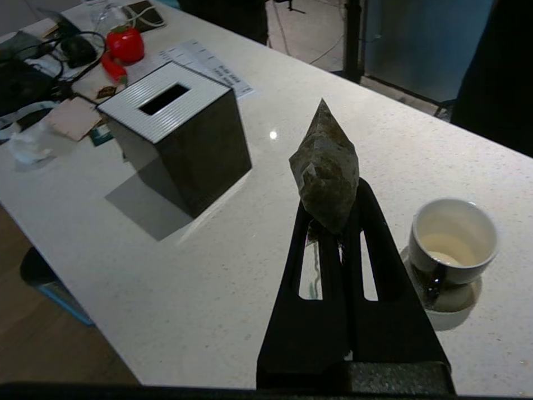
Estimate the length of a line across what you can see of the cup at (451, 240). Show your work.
True size ≈ 9.6 cm
Edge pixels: (437, 200), (466, 283)
Size in pixels = √((466 - 437)² + (283 - 200)²) = 88 px
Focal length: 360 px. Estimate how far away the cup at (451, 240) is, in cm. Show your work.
Depth = focal length · true size / size in pixels = 360 · 9.6 / 88 = 39.3 cm
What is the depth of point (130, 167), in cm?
62.2
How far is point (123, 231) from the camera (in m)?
0.535
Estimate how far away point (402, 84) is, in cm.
190.4
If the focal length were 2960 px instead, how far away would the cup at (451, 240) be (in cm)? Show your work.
Depth = focal length · true size / size in pixels = 2960 · 9.6 / 88 = 322.9 cm
